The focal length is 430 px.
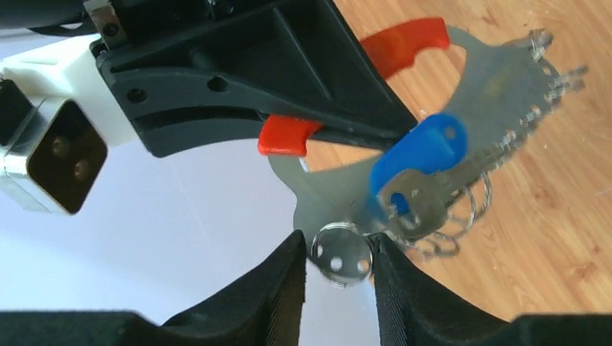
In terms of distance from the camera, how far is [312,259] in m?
0.148

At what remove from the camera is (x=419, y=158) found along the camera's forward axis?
158 millimetres

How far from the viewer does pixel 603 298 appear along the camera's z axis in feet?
1.359

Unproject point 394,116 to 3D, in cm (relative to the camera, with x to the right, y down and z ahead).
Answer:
(3.6, -2.3, 17.2)

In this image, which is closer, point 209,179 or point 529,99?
point 529,99

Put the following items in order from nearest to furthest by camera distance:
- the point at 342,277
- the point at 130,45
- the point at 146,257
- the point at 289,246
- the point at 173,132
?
the point at 289,246 < the point at 342,277 < the point at 130,45 < the point at 173,132 < the point at 146,257

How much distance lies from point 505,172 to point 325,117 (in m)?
0.374

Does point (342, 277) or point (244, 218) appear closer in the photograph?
point (342, 277)

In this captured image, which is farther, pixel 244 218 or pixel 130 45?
pixel 244 218

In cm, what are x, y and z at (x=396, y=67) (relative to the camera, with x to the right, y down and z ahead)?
(4.2, -4.9, 19.7)

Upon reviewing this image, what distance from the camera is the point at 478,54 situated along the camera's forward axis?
19.5cm

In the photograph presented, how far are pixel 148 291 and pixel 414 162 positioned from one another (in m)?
0.670

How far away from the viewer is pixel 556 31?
379mm

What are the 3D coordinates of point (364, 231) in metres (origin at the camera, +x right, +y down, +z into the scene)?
(0.021, 0.021, 0.149)

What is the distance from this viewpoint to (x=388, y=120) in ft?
0.560

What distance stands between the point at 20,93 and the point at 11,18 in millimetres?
56

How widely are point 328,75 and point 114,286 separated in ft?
2.165

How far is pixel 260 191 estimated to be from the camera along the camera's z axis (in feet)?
2.828

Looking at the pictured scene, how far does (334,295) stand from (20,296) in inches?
19.96

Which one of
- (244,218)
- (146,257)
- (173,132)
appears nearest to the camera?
(173,132)

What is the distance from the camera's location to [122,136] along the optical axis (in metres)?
0.216

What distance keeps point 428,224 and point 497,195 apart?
1.274 ft

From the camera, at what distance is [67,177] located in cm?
19.5
